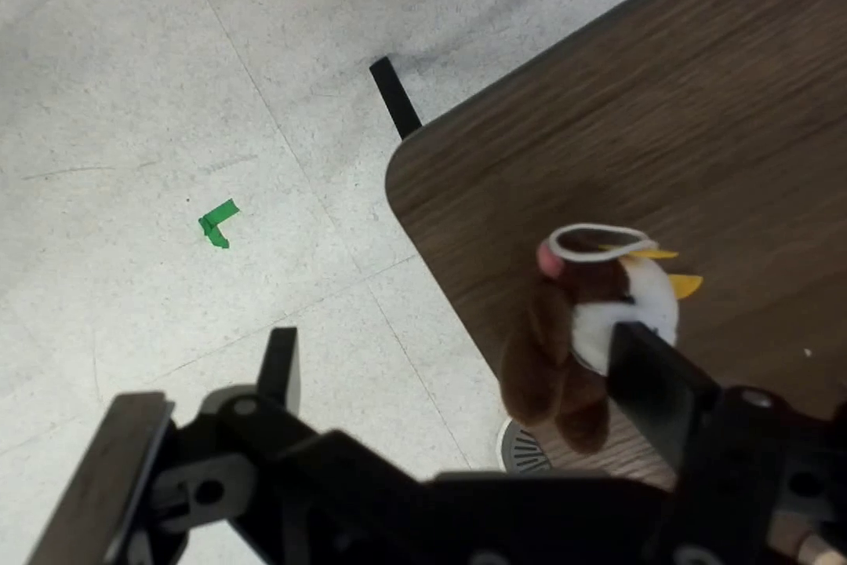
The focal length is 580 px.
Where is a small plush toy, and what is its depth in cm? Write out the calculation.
Position in the image: (601, 287)
Edges: (552, 419), (634, 230)
Size in the image = sqrt((634 - 552)^2 + (419 - 230)^2) = 206 px
Actual size: about 6.4 cm
Distance from the camera = focal length * actual size / size in the image = 580 * 6.4 / 206 = 18.0 cm
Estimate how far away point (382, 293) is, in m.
0.964
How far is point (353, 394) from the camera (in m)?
1.041
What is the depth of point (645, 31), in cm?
17.1
